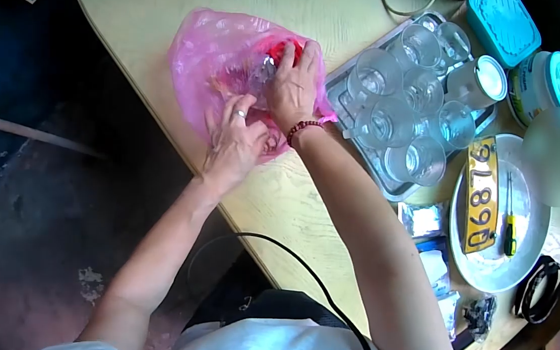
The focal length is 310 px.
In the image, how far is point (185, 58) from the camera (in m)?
0.441

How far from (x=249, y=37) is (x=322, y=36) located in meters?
0.161

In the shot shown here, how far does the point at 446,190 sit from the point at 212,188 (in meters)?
0.441

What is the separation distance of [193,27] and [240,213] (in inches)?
13.13

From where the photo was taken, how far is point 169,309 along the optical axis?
1341mm

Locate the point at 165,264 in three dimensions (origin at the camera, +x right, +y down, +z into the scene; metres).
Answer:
(-0.140, 0.111, 0.355)

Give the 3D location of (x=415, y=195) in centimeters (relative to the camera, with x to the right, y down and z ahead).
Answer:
(25.3, 3.3, 53.7)

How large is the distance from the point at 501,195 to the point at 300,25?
53.8 centimetres

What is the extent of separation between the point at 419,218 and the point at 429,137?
5.74 inches

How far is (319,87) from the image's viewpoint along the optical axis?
18.54 inches

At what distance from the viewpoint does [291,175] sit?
557 millimetres

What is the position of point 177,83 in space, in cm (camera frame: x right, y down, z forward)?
(-15.7, -14.9, 46.3)

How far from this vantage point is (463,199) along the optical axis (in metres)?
0.506

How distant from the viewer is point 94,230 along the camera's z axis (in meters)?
1.403

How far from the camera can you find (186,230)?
36.8 cm

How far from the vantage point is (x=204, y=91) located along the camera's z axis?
494 millimetres

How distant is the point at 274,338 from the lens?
27.9 centimetres
